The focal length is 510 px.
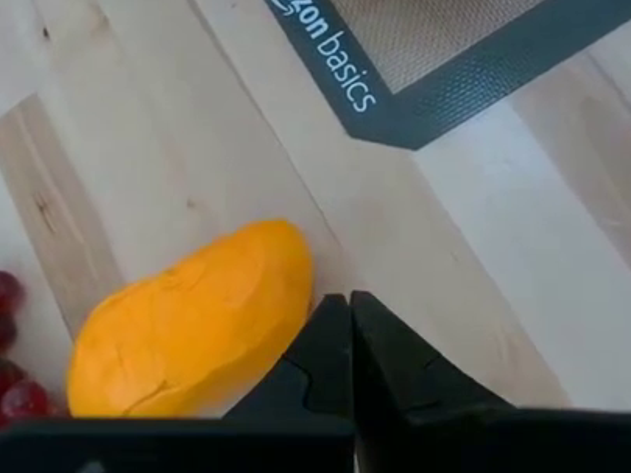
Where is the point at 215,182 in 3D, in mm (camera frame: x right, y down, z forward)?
(-45, -24, 226)

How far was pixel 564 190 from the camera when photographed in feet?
0.640

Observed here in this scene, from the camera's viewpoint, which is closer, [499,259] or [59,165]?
[499,259]

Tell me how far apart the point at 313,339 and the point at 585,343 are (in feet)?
0.481

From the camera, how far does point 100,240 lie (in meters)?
0.236

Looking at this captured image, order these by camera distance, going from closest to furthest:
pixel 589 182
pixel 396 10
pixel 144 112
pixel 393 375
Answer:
pixel 393 375 < pixel 589 182 < pixel 396 10 < pixel 144 112

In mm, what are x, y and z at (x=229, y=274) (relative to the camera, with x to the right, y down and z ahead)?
(-30, 13, 178)

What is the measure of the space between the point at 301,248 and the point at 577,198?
0.347 feet

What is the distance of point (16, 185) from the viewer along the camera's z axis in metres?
0.250

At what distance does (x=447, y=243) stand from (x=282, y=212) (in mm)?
69

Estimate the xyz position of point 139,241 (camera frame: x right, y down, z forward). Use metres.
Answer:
(-0.082, 0.003, 0.231)

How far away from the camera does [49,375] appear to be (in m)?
0.233

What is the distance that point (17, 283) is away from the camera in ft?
0.786

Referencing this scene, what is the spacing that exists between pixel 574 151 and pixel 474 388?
0.159 m

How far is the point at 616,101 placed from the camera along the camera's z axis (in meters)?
0.195

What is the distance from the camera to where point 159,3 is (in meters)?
0.244

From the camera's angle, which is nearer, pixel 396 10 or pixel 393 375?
pixel 393 375

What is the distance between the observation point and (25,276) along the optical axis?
0.243 metres

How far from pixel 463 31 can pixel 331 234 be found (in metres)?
0.100

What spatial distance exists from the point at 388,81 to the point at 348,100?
0.061ft

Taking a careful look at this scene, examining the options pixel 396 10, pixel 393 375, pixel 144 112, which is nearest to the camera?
pixel 393 375

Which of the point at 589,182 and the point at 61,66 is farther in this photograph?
the point at 61,66

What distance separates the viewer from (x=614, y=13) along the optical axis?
0.651 ft
